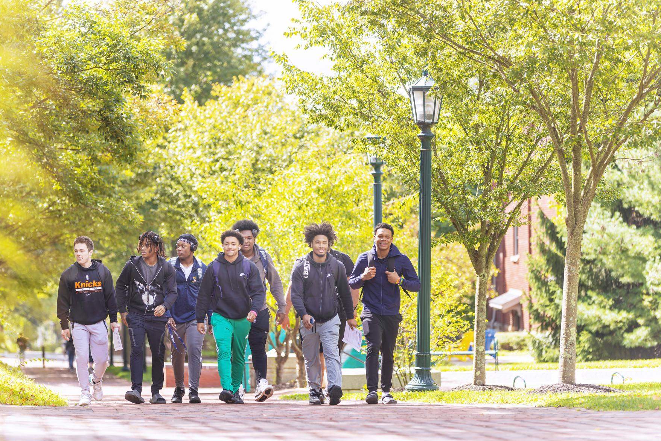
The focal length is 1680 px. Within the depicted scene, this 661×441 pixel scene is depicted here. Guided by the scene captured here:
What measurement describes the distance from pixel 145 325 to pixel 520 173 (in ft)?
27.9

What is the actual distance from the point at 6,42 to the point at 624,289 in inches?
903

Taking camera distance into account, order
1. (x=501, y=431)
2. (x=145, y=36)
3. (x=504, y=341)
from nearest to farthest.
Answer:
(x=501, y=431) < (x=145, y=36) < (x=504, y=341)

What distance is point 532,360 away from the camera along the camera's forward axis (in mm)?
51978

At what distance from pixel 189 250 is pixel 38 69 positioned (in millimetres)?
8612

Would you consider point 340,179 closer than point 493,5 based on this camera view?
No

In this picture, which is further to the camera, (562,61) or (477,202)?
(477,202)

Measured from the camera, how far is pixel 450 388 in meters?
25.2

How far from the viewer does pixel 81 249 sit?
17.5 m

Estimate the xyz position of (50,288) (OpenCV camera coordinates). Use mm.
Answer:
(-10866, 2634, 64996)

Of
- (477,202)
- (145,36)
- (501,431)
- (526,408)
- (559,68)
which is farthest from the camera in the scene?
(145,36)

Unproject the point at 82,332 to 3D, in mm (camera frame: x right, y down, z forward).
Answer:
(-2601, 1171, 17593)

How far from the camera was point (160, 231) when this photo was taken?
58.0 metres

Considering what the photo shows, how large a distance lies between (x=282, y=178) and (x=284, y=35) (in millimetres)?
10588

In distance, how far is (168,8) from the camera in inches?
1285

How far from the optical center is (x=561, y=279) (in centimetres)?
4744

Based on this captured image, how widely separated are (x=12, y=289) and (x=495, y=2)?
119 ft

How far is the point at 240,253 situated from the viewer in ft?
60.6

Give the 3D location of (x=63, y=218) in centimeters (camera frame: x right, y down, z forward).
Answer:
(-759, -7, 4756)

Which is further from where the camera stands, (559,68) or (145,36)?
(145,36)

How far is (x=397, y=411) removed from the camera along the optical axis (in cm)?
1567

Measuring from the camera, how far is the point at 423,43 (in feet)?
72.4

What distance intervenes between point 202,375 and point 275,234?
282 inches
